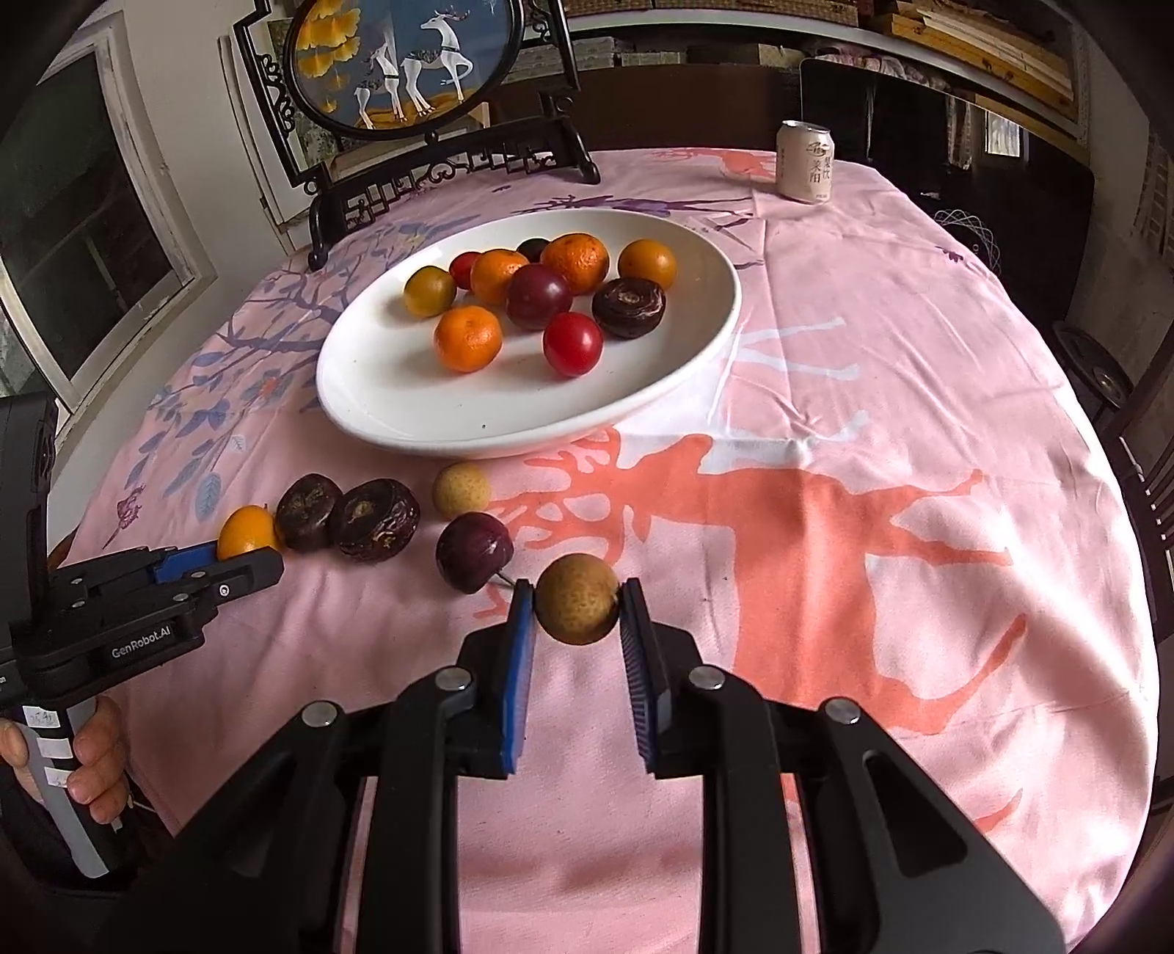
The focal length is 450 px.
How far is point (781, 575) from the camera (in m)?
0.152
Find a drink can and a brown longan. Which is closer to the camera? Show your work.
Drink can: pixel (805, 160), depth ≈ 33.9 cm
Brown longan: pixel (577, 599), depth ≈ 11.2 cm
Depths: 11.2 < 33.9
Closer to the camera: brown longan
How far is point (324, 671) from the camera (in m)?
0.155
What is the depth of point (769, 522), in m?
0.166
